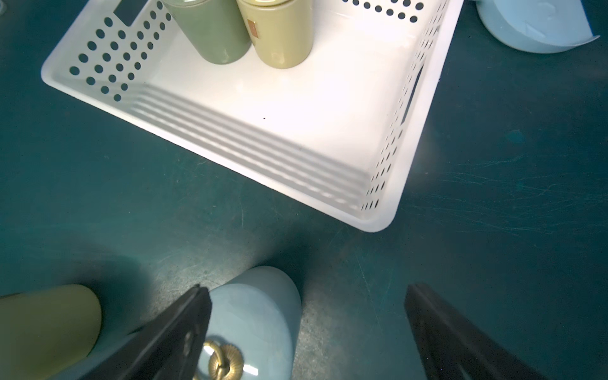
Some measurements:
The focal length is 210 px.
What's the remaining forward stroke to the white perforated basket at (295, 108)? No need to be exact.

9 inches

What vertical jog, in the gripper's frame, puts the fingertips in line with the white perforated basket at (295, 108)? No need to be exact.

2 inches up

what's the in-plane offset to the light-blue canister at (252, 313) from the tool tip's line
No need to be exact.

1 inch to the left / 2 inches down

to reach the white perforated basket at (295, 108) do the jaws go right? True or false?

false

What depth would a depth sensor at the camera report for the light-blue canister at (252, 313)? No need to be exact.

6 inches

